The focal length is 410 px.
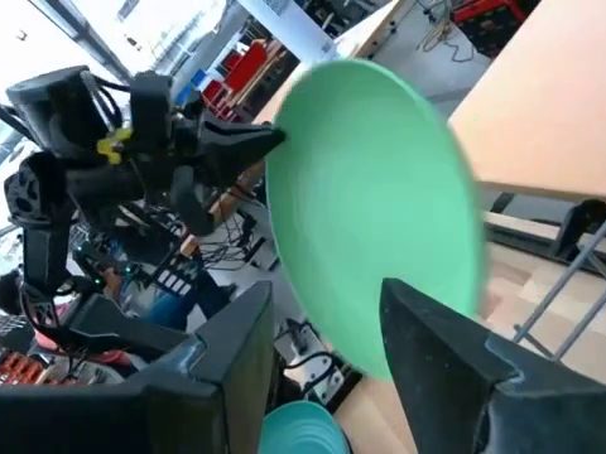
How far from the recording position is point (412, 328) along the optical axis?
85mm

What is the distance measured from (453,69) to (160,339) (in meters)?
2.825

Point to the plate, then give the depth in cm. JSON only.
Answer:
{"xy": [374, 264], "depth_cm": 37.3}

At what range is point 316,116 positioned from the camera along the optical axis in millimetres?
373

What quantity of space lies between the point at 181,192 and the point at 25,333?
3192 mm

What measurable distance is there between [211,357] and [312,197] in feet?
1.170

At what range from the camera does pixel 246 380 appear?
0.070 meters

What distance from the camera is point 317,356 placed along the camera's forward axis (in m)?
0.667

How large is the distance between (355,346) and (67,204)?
0.312 metres

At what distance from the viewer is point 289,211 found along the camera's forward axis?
435mm

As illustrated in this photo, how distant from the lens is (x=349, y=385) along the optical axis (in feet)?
1.962

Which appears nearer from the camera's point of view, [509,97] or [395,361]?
[395,361]

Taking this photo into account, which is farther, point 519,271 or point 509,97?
point 509,97

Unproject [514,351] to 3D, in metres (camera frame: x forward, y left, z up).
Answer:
(0.068, -0.035, -0.020)

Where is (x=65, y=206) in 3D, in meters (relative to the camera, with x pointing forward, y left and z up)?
(0.399, 0.237, 0.021)

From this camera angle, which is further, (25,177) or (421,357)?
(25,177)

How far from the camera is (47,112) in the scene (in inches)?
13.25

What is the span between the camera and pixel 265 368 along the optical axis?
0.091m
